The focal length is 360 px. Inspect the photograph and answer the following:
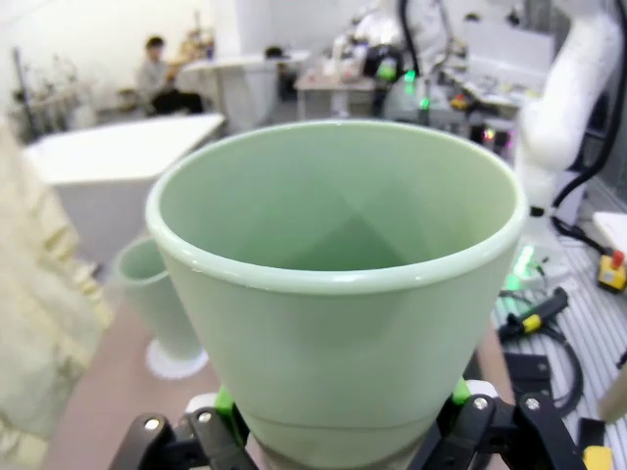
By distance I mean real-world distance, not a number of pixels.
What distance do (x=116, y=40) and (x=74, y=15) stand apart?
2.956ft

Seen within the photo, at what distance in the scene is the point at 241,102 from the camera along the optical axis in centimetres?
327.2

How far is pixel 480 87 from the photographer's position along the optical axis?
203.4cm

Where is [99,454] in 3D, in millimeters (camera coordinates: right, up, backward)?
(-267, -264, -326)

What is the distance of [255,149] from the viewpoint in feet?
0.35

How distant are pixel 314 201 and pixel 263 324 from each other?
0.07m

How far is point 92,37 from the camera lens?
3.65m

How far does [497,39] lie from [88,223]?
2324 millimetres

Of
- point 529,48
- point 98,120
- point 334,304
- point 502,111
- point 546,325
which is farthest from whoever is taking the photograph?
point 98,120

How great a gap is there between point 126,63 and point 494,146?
4528 millimetres

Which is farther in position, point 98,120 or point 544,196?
point 98,120

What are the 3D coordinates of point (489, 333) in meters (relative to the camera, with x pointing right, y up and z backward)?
(0.255, -0.135, -0.469)

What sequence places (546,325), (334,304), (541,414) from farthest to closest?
(546,325), (541,414), (334,304)

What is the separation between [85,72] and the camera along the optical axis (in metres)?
3.95

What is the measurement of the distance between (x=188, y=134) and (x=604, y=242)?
4.700 ft

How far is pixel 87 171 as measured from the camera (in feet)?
3.34

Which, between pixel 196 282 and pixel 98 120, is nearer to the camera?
pixel 196 282

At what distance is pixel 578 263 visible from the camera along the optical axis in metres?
0.79

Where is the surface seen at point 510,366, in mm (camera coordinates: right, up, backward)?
(357, -228, -554)

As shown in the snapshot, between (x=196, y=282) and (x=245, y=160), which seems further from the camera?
(x=245, y=160)

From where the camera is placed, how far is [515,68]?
66.38 inches

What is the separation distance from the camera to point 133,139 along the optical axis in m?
1.22

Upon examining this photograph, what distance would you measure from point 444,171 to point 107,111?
18.102ft
